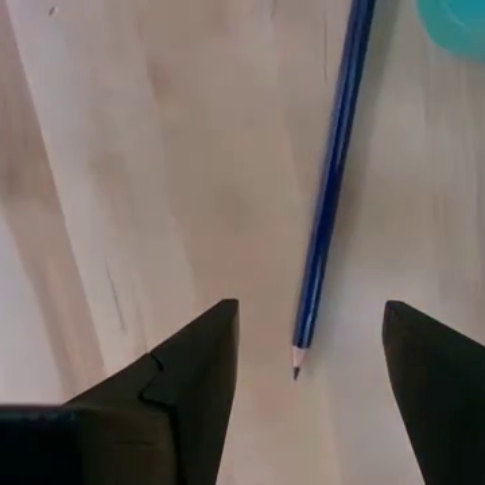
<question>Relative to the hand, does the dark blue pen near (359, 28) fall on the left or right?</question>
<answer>Confirmed: right.</answer>
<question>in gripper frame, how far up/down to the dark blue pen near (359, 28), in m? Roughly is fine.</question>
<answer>Go 0.07 m up.</answer>
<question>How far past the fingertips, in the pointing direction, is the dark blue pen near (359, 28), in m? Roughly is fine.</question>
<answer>The dark blue pen near (359, 28): 0.06 m.</answer>
